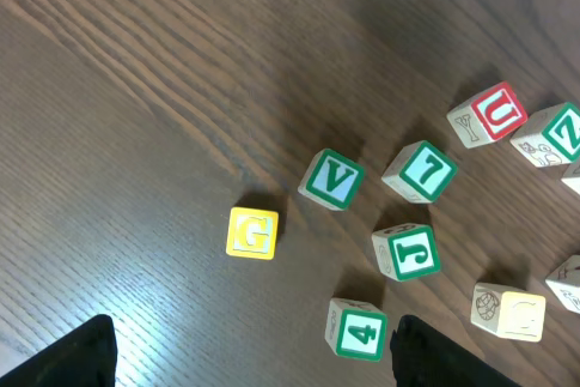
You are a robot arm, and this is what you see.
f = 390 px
If you removed whichever of the green-lettered cube at pixel (356, 324) or the yellow block at pixel (252, 230) is further right in the image, which would remain?
the yellow block
In the camera image, is it false that the yellow block at pixel (252, 230) isn't on the green-lettered cube at pixel (356, 324)'s left?
yes
If the photo were a map with north at the top, would the yellow block at pixel (252, 230) be south of the green-lettered cube at pixel (356, 324)?
no
